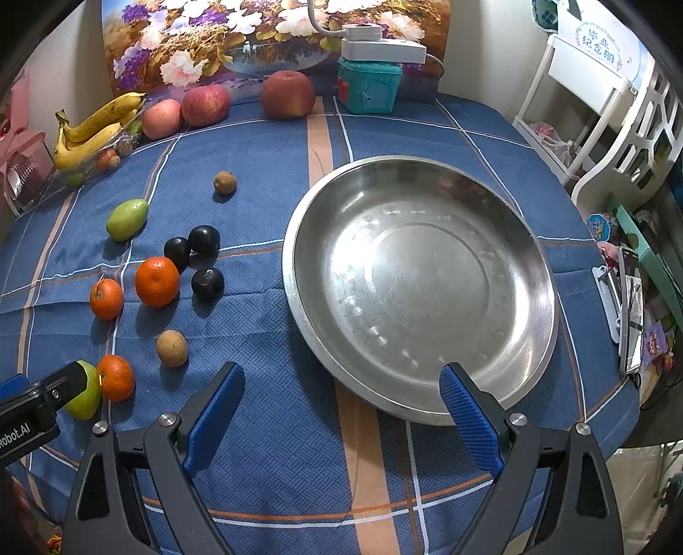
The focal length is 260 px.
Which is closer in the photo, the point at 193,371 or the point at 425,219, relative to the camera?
the point at 193,371

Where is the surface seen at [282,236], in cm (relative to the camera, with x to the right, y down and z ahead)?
(-4.9, -4.8, 21.5)

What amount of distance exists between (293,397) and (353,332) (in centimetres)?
6.2

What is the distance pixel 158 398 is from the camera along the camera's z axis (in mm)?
151

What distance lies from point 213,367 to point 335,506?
0.128 metres

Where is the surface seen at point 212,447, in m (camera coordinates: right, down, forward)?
(-0.045, 0.054, 0.072)

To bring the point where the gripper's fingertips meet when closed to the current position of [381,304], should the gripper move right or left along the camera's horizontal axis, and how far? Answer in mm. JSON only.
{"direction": "right", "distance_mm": 30}

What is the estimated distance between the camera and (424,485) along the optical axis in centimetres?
13.8

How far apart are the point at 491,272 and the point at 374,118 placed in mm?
268

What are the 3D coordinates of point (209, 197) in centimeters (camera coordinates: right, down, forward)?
(-13.4, -9.9, 23.2)

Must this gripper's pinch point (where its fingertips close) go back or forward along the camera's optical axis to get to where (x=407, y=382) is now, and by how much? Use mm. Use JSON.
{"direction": "forward", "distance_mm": 41}

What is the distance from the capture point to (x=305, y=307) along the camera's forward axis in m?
0.161

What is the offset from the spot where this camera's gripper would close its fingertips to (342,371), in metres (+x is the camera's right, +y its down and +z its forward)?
(0.000, 0.007, 0.013)

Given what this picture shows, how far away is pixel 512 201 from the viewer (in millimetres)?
262

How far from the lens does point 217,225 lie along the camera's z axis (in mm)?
218

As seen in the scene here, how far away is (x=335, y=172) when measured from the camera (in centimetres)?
20.9

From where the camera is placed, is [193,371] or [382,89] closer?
[193,371]

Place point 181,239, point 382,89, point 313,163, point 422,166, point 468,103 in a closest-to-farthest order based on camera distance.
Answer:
point 181,239, point 422,166, point 313,163, point 382,89, point 468,103

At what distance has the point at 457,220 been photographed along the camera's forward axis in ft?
0.780

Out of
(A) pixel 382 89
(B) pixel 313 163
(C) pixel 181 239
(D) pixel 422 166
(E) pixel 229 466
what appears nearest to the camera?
(E) pixel 229 466

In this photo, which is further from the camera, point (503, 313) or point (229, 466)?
point (503, 313)

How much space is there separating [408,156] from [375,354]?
0.188 m

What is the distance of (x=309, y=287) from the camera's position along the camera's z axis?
180 millimetres

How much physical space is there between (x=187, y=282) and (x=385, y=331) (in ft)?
0.542

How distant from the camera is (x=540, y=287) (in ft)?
0.615

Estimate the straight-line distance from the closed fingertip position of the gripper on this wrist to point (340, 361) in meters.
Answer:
0.024

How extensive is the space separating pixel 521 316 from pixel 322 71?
43.8 centimetres
